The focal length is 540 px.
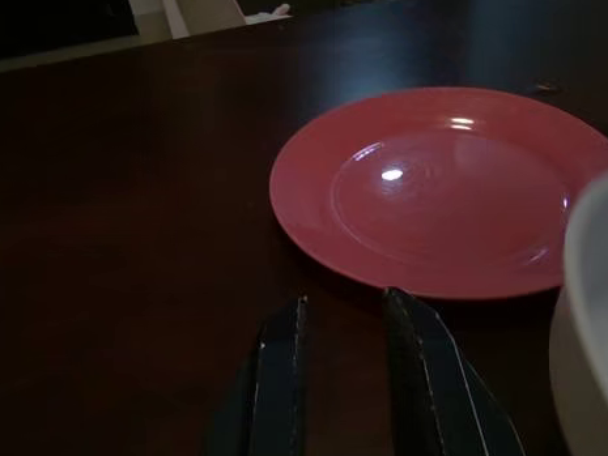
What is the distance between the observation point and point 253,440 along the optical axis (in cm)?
6.8

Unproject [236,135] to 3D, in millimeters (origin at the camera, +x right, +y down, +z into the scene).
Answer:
(-52, -70, 408)

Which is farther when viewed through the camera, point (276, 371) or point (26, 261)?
point (26, 261)

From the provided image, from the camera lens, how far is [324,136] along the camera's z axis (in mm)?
365

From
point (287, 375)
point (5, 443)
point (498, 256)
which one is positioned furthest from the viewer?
point (498, 256)

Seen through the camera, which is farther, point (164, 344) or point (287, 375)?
point (164, 344)

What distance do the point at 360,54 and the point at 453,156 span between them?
0.194 m

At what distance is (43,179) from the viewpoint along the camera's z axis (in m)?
0.392

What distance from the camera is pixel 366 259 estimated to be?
27.6 cm

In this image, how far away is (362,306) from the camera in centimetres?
26.0

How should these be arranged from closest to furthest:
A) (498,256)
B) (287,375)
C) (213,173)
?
(287,375), (498,256), (213,173)

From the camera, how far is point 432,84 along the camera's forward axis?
0.439 m

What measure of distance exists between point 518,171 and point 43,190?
0.320 meters

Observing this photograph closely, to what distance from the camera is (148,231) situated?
1.077ft

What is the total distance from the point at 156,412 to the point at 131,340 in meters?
0.047

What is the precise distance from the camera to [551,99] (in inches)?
15.78

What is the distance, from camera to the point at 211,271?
0.294 meters

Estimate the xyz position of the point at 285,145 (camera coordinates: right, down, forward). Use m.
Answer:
(-0.012, -0.054, 0.351)

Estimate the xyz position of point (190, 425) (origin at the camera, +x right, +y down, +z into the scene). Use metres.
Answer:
(-0.047, 0.082, 0.221)

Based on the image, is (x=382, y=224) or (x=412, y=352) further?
(x=382, y=224)

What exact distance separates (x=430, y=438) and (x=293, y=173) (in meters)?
0.272

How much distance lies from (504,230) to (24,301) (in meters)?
0.265

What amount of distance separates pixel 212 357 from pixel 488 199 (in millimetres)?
182
